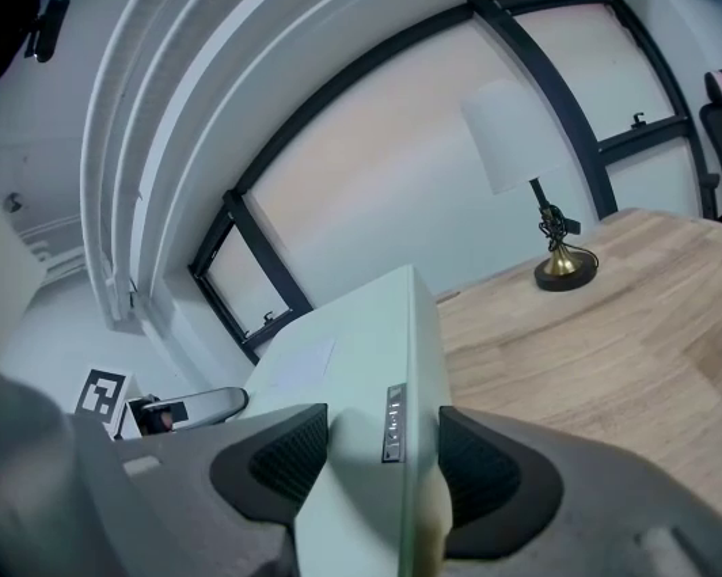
Depth of the surface at (547, 155) from the viewer, in metres? Reply in plain English. -> In camera coordinates, the surface at (547, 155) has a depth of 0.196 m.
Tell me how much more distant the surface at (349, 268) is than the surface at (338, 321). I need it in metres. Reply in plain English. -> Seen from the camera, the surface at (349, 268) lies further off than the surface at (338, 321) by about 0.917 m.
Looking at this photo, is the surface at (353, 245) or the surface at (463, 436) farther from where the picture was taken? Reply in plain English. -> Between the surface at (353, 245) and the surface at (463, 436), the object deeper in the scene is the surface at (353, 245).
